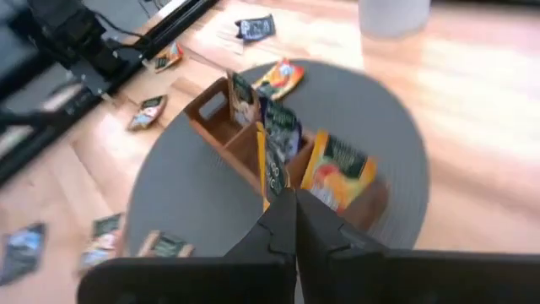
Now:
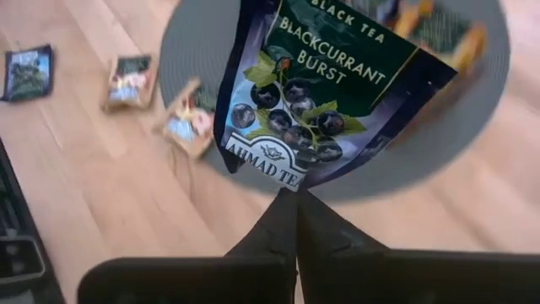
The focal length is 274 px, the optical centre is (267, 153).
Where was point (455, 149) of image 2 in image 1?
hidden
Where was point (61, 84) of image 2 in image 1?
[46, 255]
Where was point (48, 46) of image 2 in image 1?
[41, 222]
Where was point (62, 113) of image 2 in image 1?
[43, 286]
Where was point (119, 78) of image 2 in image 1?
[93, 242]
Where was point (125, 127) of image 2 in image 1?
hidden
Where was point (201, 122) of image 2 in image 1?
hidden
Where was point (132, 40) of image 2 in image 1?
[107, 202]
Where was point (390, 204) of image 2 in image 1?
out of view
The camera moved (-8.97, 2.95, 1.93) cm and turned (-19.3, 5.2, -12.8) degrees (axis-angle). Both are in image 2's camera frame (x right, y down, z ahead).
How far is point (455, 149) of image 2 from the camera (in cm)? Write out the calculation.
Match in image 1: hidden, so can't triangulate
Depth ≈ 24.4 cm
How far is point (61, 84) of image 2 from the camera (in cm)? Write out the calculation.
Match in image 1: (46, 255)
Lens distortion: small
With the camera's turn undone = (46, 255) rotated by (19.3, -5.2, 12.8) degrees = (3, 108)
Disparity in x = 3 - 61 = -58 px
Pixels from centre = 3 - 267 = -264 px
Depth = (focal length · move right - pixels from centre · move ahead) / disparity = (274 · (-8.97) - (-264) · 1.93) / (-58) = (-2457.78 - (-509.52)) / (-58) = -1948.26 / (-58) = 33.6 cm
